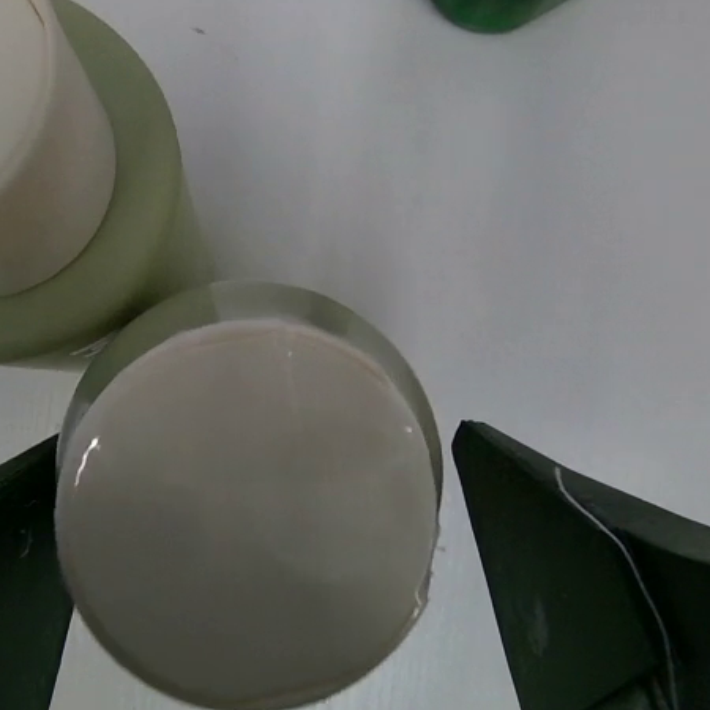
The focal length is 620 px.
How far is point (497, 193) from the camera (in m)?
0.236
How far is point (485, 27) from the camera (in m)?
0.233
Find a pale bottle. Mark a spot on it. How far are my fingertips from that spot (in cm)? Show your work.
Where the fingertips would meet: pixel (284, 442), depth ≈ 14.9 cm
Pale bottle: pixel (250, 513), depth ≈ 7.4 cm
Forward = object depth - fingertip depth = 7.4 - 14.9 = -7.5 cm
Right of the fingertips ≈ -0.3 cm
Down from the fingertips ≈ -0.1 cm
Straight-line distance = √(forward² + right² + down²) = √((-7.5)² + (-0.3)² + (-0.1)²) = 7.5 cm
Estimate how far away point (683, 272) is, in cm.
24.0
